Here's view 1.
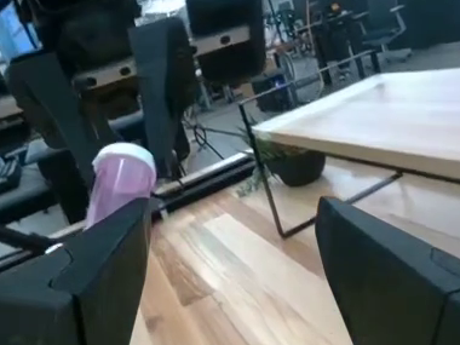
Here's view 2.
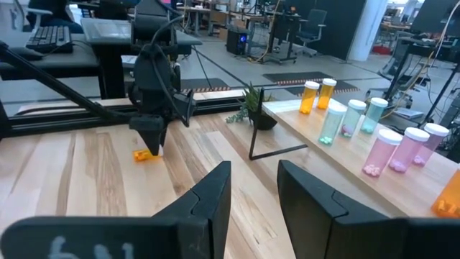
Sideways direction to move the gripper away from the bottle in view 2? left
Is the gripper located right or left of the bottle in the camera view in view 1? right
